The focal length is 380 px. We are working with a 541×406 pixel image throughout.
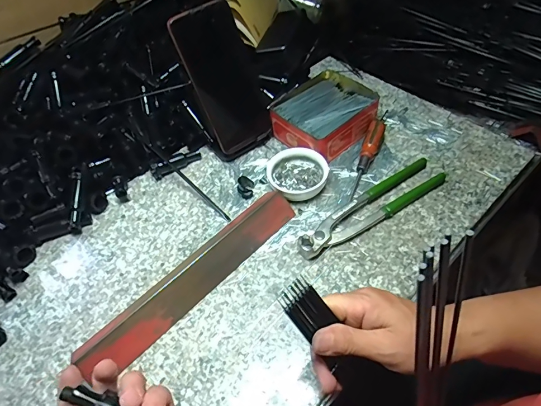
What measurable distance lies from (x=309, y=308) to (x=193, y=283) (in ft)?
0.48

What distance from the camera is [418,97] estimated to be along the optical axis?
0.58m

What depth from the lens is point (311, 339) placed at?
0.954ft

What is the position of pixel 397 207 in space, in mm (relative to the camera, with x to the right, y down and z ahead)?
(152, 5, 452)

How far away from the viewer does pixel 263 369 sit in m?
0.35

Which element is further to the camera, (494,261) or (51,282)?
(494,261)

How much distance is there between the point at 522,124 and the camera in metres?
0.53

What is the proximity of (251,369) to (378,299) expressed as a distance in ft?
0.45

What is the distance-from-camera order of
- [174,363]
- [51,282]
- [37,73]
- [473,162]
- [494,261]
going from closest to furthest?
[174,363] < [51,282] < [473,162] < [37,73] < [494,261]

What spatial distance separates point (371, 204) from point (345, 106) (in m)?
0.16

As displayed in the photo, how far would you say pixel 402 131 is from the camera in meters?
0.53

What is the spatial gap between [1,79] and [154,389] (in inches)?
20.24

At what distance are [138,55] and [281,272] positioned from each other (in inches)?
14.36

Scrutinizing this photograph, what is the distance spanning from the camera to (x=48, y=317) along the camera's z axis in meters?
0.40

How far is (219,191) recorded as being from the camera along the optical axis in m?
0.49

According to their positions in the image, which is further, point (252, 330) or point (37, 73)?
point (37, 73)

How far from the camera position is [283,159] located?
0.49 meters

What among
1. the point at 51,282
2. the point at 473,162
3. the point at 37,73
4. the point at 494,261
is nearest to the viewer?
the point at 51,282

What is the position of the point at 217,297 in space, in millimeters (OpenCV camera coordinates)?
(-54, 97, 397)

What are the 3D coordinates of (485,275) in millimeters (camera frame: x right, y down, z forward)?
(494, 166, 864)

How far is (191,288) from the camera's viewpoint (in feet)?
1.29

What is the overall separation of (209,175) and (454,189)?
308 millimetres

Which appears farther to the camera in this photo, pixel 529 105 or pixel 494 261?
pixel 494 261
